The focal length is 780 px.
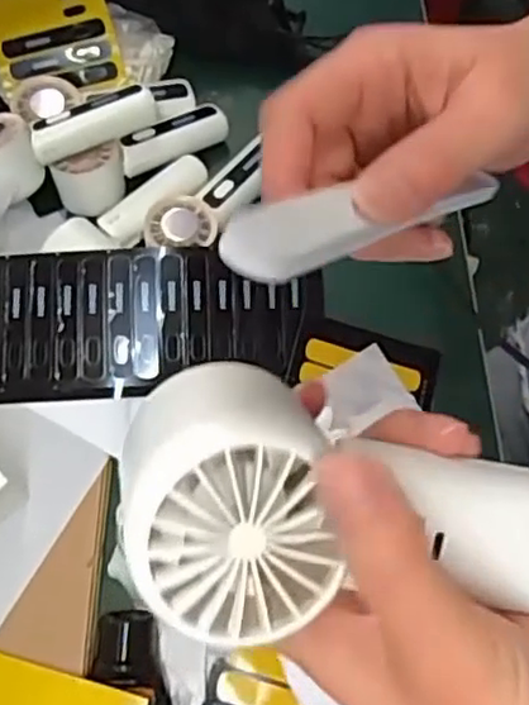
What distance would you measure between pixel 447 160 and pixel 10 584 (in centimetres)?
44.9

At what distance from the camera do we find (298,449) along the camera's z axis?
0.613ft

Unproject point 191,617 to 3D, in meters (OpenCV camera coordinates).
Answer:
(-0.017, 0.059, 0.190)

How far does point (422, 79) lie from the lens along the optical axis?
22.4 centimetres

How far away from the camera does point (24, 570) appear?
0.55m

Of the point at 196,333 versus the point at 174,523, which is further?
the point at 196,333

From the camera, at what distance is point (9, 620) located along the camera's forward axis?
537 millimetres

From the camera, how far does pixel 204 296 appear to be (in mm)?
601

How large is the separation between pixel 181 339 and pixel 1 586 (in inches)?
7.95

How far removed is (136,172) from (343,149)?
448 mm

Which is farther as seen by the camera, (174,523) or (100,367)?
(100,367)

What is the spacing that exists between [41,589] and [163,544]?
39.7 centimetres

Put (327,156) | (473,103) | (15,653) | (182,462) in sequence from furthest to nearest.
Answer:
(15,653) → (327,156) → (473,103) → (182,462)

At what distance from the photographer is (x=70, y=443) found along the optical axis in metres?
0.58

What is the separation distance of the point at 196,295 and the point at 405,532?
17.14 inches

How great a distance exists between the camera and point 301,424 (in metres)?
0.19

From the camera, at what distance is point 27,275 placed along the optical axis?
0.59 meters

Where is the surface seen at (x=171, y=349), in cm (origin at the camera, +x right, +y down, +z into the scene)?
(-6.9, -0.3, 59.1)

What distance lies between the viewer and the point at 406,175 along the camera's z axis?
0.682 ft

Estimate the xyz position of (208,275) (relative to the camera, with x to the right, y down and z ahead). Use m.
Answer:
(-0.043, -0.060, 0.603)

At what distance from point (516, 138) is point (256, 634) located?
14.8 cm

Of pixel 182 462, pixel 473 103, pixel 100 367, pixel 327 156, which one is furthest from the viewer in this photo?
pixel 100 367

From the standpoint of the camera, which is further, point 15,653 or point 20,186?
point 20,186
